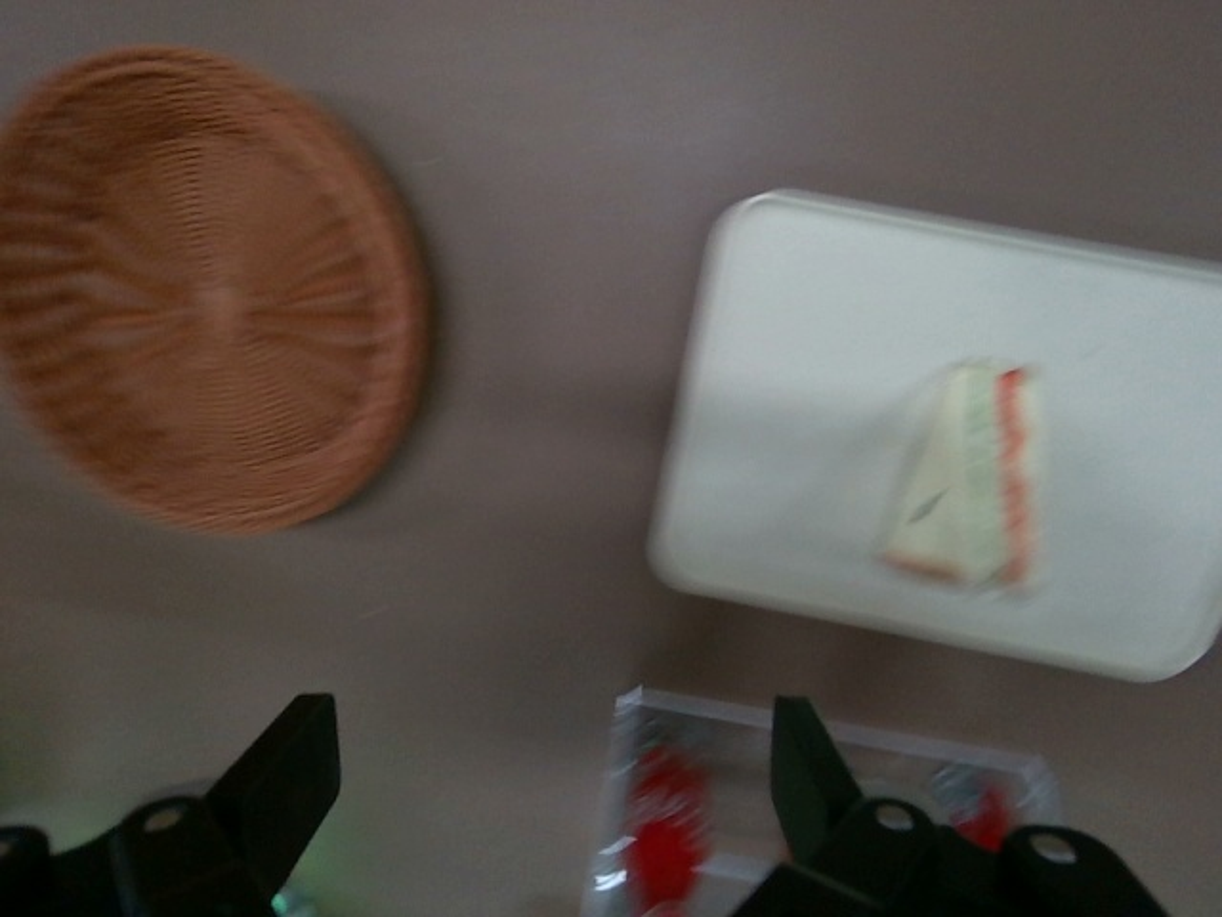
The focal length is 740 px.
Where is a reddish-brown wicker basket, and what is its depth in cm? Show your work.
Pixel: (201, 287)
Endpoints: (216, 56), (216, 532)
Apparent size = 532 - 56 = 476 px
Actual size ~ 28.9 cm
Distance from the camera = focal length * actual size / apparent size = 740 * 28.9 / 476 = 44.9 cm
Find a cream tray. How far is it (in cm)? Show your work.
Pixel: (802, 383)
Endpoints: (925, 638), (998, 230)
Apparent size = sqrt((998 - 925)**2 + (638 - 230)**2) = 414 px
Actual size ~ 27.3 cm
Distance from the camera = focal length * actual size / apparent size = 740 * 27.3 / 414 = 48.8 cm
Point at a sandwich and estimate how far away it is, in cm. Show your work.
Pixel: (969, 482)
Endpoints: (954, 581), (983, 363)
Apparent size = sqrt((983 - 954)**2 + (581 - 363)**2) = 220 px
Actual size ~ 14.9 cm
Distance from the camera = focal length * actual size / apparent size = 740 * 14.9 / 220 = 50.1 cm
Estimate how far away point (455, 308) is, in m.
0.489
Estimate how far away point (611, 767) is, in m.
0.587
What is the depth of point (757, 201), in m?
0.445
